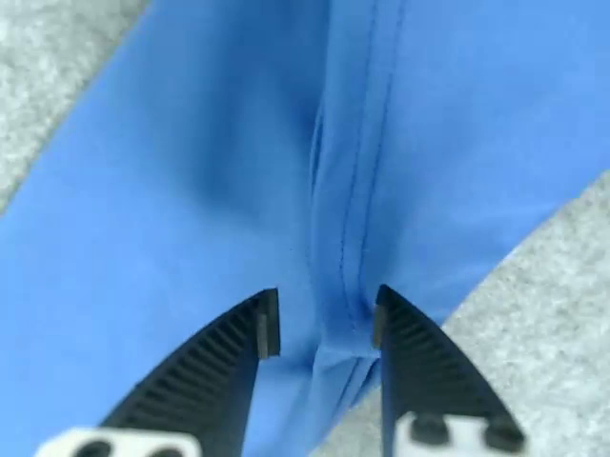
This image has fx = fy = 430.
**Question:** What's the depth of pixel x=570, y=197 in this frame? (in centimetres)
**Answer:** 14.6

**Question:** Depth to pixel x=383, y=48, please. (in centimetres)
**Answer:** 12.4

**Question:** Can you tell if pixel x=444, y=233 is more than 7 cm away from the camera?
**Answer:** Yes

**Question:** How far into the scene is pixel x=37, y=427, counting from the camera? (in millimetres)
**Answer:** 186

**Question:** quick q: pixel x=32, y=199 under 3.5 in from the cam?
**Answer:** No

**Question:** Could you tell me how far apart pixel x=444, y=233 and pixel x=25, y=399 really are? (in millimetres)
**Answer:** 182

